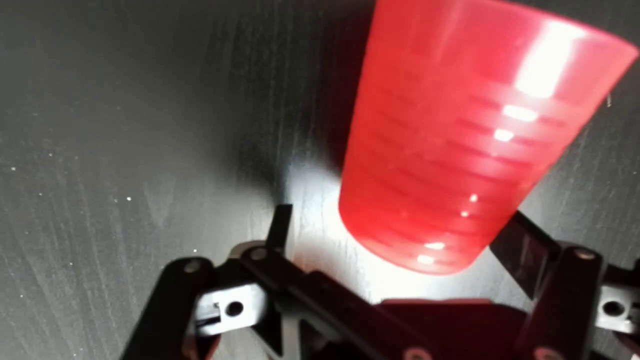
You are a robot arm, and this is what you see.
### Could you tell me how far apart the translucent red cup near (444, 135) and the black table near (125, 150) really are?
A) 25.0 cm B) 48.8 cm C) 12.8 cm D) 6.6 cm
C

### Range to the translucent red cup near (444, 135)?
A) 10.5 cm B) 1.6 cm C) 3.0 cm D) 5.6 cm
A

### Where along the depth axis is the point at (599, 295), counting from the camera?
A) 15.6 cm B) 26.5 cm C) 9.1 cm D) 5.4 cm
C

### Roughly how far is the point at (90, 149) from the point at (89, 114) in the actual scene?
1.5 cm

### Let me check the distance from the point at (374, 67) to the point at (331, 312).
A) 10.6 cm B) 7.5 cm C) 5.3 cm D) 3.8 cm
B

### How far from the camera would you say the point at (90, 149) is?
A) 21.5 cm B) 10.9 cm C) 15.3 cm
C

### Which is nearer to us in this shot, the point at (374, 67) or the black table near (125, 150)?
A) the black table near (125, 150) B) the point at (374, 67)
B

